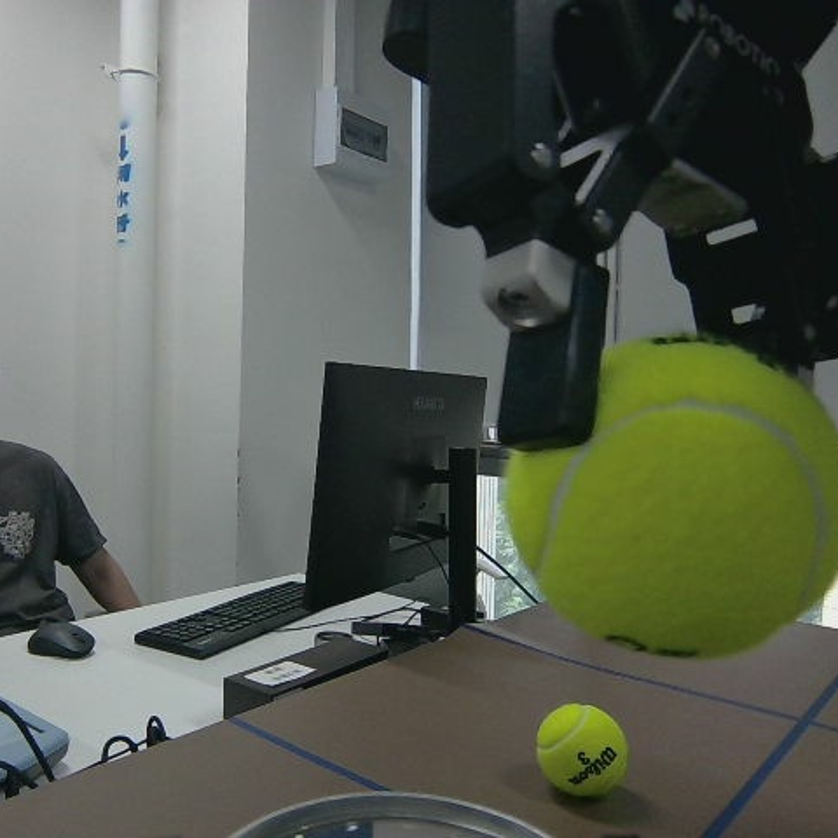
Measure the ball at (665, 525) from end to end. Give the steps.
True span ≈ 6.6 cm
Edges: (576, 624), (799, 380)
Span in pixels = √((799 − 576)² + (624 − 380)²) = 331 px
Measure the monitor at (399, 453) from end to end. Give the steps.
True span ≈ 31.5 cm
Edges: (390, 587), (405, 371)
Span in pixels = √((405 − 390)² + (587 − 371)²) = 217 px
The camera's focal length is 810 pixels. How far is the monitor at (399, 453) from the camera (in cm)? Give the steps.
Depth = focal length × true span / span in pixels = 810 × 31.5 / 217 = 117.6 cm
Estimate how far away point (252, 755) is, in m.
0.687
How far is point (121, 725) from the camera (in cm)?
97.2
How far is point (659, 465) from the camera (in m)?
0.149
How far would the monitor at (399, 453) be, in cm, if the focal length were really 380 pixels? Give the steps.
Depth = focal length × true span / span in pixels = 380 × 31.5 / 217 = 55.2 cm
